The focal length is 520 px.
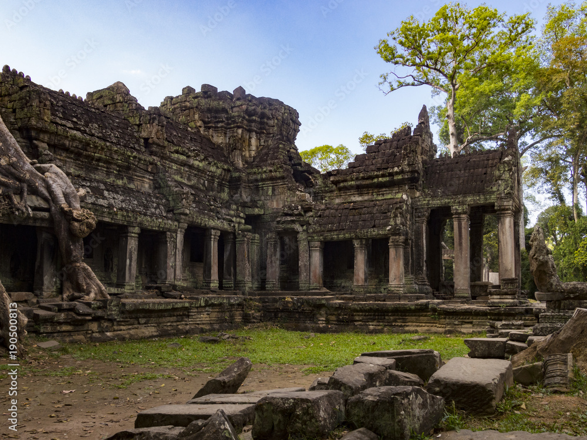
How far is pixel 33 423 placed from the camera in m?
4.97

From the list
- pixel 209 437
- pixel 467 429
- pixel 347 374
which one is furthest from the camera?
pixel 347 374

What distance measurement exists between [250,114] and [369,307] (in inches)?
475

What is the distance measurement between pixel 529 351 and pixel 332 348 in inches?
159

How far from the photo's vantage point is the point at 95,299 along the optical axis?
35.2 feet

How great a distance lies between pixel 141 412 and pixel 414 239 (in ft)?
42.6

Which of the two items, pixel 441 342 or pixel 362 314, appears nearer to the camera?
pixel 441 342

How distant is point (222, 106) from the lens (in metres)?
22.0

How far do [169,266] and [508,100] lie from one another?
2412cm

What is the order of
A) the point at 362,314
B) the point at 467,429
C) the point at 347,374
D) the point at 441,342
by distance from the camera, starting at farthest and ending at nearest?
the point at 362,314 → the point at 441,342 → the point at 347,374 → the point at 467,429

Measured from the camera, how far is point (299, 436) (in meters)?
4.00

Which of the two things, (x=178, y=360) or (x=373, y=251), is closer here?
(x=178, y=360)

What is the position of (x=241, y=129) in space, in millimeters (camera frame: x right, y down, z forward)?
(-2186, -3817, 21797)

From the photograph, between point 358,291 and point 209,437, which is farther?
point 358,291

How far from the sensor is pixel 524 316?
35.5ft

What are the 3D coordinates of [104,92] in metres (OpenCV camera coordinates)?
(-6.54, -4.41, 17.89)

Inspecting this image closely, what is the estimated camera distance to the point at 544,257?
793cm

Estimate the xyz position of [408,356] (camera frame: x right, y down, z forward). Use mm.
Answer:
(1371, 1629, 6156)

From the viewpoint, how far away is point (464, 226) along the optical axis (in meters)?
15.9

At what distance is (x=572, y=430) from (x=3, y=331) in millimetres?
7898

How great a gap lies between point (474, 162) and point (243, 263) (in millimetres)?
8477

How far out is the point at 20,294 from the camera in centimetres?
1022

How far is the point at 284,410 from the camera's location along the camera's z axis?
407cm
